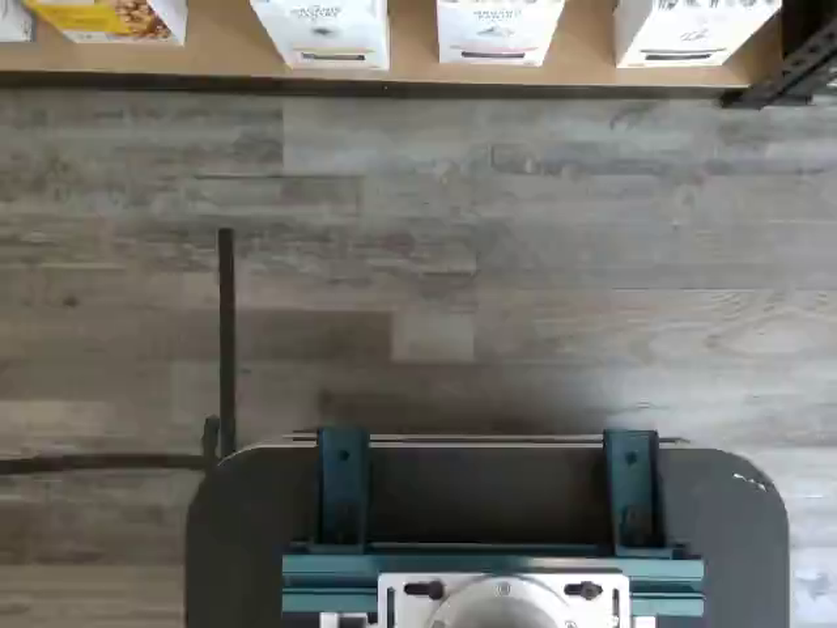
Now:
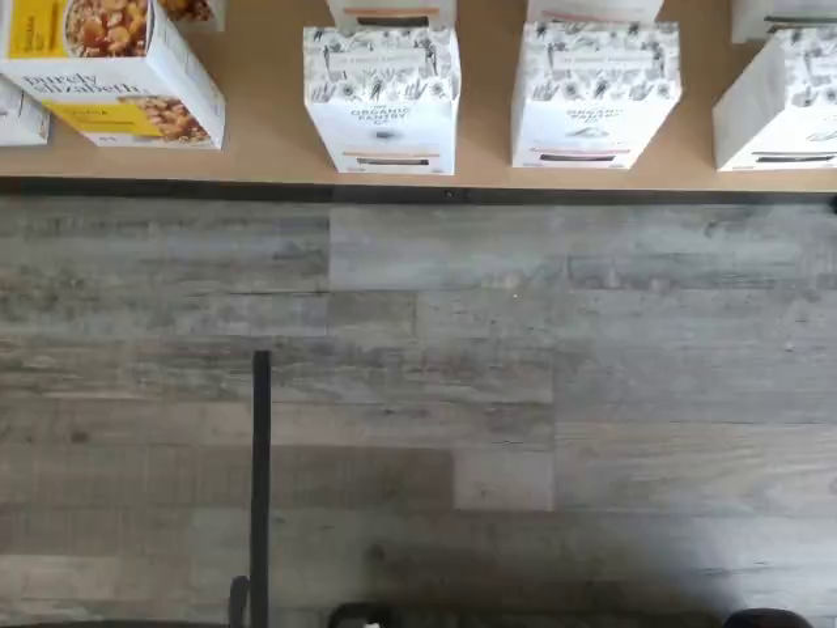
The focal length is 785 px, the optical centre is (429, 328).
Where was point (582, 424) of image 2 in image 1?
[500, 290]
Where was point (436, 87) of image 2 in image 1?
out of view
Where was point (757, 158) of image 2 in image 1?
[646, 56]
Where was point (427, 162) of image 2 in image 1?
[363, 58]
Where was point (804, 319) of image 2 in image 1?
[691, 200]
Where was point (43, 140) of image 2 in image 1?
[27, 37]
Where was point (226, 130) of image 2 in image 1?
[188, 27]
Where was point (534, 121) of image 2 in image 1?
[447, 20]
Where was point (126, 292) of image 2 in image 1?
[105, 175]
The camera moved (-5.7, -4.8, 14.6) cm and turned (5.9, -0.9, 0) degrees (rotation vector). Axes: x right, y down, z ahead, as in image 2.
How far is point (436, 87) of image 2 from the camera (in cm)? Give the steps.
Match in image 1: out of view, so can't triangulate
Depth ≈ 62.4 cm
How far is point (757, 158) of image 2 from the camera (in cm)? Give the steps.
Match in image 1: (646, 56)
Lens distortion: small
With the camera's turn undone = (646, 56) rotated by (-5.9, 0.9, 0) degrees = (653, 143)
Parallax in x = 653 - 757 = -104 px
Pixels from centre = 653 - 429 = 224 px
Depth = (focal length × move right - pixels from centre × move ahead) / parallax = (785 × (-5.7) - 224 × 14.6) / (-104) = (-4474.5 - 3270.4) / (-104) = -7744.9 / (-104) = 74.5 cm
